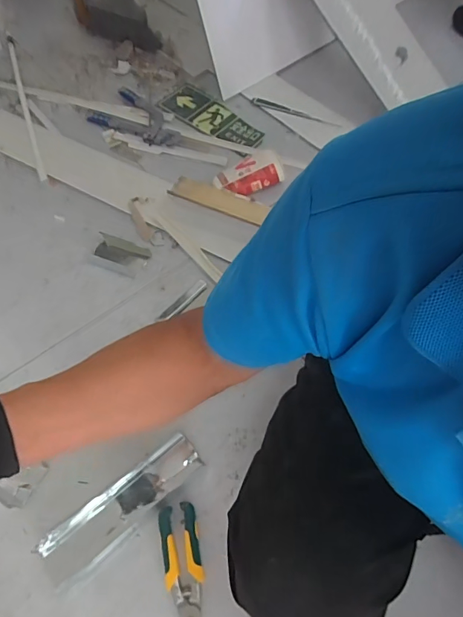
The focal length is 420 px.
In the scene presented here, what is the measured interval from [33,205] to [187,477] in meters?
0.741

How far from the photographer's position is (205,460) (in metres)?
0.715

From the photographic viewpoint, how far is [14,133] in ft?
3.645

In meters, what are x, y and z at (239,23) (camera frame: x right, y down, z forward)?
(0.020, -0.693, 1.016)

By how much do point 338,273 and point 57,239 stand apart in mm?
896

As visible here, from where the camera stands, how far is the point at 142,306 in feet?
2.842

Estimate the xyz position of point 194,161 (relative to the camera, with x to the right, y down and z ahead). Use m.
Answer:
(-0.092, -0.372, 1.059)

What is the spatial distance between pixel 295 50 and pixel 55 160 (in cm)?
70.4

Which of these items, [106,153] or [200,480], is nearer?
[200,480]

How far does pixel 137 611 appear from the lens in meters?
0.621

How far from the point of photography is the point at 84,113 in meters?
1.144

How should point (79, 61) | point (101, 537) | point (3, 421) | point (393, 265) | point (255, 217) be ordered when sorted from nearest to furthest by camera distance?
point (393, 265)
point (3, 421)
point (101, 537)
point (255, 217)
point (79, 61)

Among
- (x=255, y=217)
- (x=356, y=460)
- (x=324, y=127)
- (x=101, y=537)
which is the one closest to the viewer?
(x=356, y=460)

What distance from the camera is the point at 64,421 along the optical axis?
1.106ft

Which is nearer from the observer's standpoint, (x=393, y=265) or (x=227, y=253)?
(x=393, y=265)

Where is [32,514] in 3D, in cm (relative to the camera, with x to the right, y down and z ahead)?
(-33.8, 35.0, 71.1)

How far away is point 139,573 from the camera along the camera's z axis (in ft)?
2.110

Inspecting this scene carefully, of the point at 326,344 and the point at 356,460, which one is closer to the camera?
the point at 326,344

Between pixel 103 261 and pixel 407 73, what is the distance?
813 mm

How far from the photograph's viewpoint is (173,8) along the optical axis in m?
1.294

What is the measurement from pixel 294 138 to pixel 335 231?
909mm

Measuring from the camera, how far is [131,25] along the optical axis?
117.1cm

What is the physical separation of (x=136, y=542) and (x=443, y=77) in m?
1.150
